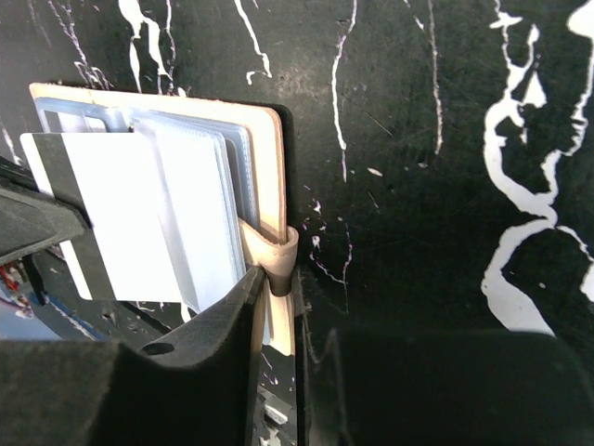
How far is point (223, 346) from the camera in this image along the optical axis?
74 millimetres

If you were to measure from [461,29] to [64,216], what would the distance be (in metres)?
0.167

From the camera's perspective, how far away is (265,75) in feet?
0.406

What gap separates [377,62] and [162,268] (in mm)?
137

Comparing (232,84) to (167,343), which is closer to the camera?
(167,343)

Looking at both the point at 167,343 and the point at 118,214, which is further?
the point at 118,214

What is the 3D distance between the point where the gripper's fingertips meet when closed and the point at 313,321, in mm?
61

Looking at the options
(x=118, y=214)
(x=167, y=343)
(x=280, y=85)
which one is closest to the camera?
(x=167, y=343)

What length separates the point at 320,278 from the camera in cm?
14.8

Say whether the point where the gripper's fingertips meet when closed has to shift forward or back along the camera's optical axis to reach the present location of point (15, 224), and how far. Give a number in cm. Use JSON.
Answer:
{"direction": "forward", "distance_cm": 2.3}

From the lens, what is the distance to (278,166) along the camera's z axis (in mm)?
133

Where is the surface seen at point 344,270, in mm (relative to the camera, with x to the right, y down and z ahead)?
(16, 17, 139)

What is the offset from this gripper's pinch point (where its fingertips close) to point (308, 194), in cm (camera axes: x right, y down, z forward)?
(1.1, -2.9, -1.5)

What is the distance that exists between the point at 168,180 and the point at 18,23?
0.393 feet

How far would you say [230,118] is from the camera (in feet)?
0.447

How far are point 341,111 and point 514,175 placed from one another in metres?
0.048

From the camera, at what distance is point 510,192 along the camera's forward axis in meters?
0.096

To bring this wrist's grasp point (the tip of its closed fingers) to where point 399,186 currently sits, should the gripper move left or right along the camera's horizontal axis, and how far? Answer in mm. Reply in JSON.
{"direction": "right", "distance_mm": 36}

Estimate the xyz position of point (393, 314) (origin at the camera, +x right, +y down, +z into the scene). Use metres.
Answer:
(0.032, 0.031, 0.134)

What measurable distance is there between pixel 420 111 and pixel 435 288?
0.053 metres

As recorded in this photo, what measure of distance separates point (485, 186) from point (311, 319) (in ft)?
0.177

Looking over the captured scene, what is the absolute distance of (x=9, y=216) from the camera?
17.0 cm

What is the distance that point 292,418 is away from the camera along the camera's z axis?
21.1 cm

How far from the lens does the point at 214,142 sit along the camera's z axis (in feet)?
0.456

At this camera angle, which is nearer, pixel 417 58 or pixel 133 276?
pixel 417 58

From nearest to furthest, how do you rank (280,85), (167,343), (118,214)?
(167,343)
(280,85)
(118,214)

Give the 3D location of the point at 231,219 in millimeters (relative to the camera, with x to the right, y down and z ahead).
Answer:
(-25, -1, 151)
